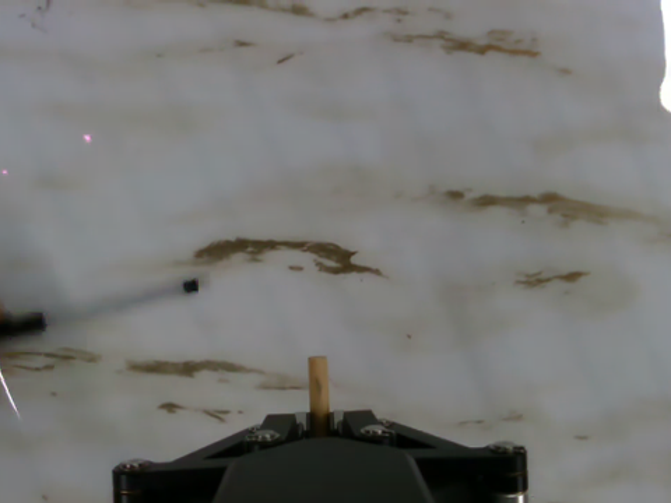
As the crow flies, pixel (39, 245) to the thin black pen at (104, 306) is 48 mm.
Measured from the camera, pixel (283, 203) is 365 mm away.
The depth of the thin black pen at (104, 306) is 357 mm.
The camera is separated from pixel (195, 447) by 369 mm.
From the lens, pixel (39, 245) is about 350 mm away.
